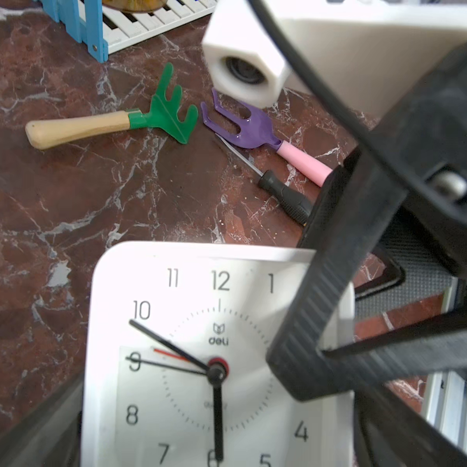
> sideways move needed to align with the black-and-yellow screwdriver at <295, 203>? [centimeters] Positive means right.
+8.5
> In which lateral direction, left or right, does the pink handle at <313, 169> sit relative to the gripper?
right
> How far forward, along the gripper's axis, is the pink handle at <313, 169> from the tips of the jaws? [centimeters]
26.9
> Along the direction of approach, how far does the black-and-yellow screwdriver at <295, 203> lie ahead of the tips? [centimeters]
21.7
